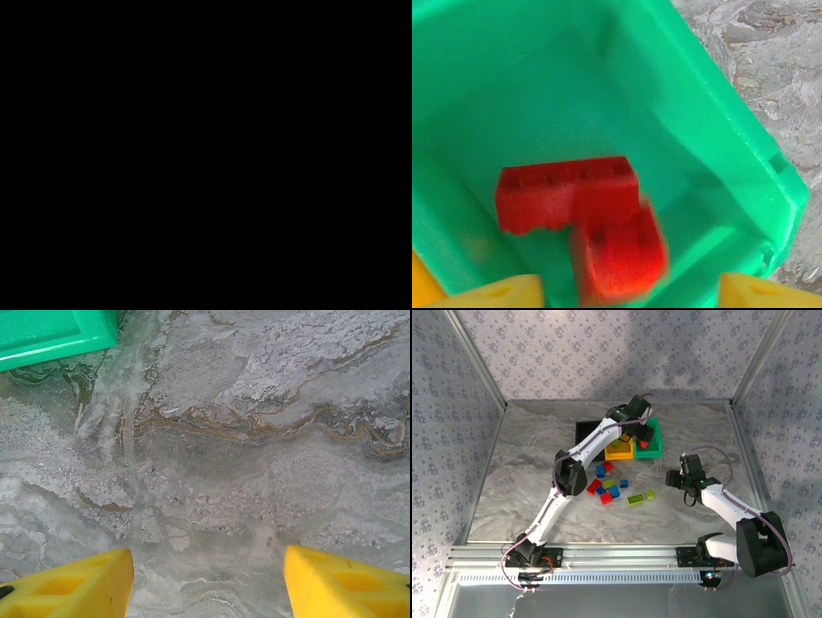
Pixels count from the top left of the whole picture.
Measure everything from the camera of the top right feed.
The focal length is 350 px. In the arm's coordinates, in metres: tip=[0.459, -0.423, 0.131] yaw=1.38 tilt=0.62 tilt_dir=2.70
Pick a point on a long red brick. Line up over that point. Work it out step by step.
Long red brick: at (560, 196)
Going straight down, the gripper lands at: (608, 268)
Gap right in the picture ≈ -0.018 m
Gap up in the picture ≈ 0.027 m
Picture right, in the arm's axes = (cos(yaw), sin(yaw)) = (cos(1.38), sin(1.38)) = (0.190, 0.982)
Picture up, in the arm's axes = (-sin(yaw), cos(yaw)) = (-0.982, 0.190)
Move = gap right · picture right + gap up · picture up = -0.018 · (0.190, 0.982) + 0.027 · (-0.982, 0.190) = (-0.030, -0.013) m
New position = tip + move = (0.459, -0.423) + (-0.030, -0.013) = (0.429, -0.436) m
Distance to move = √((-0.030)² + (-0.013)²) = 0.033 m
Lined up already (within 0.02 m)? 0.033 ≥ 0.02, so no
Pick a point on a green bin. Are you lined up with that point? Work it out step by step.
Green bin: at (690, 106)
Going straight down, the gripper lands at: (608, 268)
Gap right in the picture ≈ 0.033 m
Gap up in the picture ≈ 0.064 m
Picture right, in the arm's axes = (cos(yaw), sin(yaw)) = (cos(1.38), sin(1.38)) = (0.190, 0.982)
Picture up, in the arm's axes = (-sin(yaw), cos(yaw)) = (-0.982, 0.190)
Move = gap right · picture right + gap up · picture up = 0.033 · (0.190, 0.982) + 0.064 · (-0.982, 0.190) = (-0.057, 0.045) m
New position = tip + move = (0.459, -0.423) + (-0.057, 0.045) = (0.402, -0.378) m
Distance to move = √((-0.057)² + 0.045²) = 0.073 m
Lined up (within 0.02 m)? 0.073 ≥ 0.02, so no
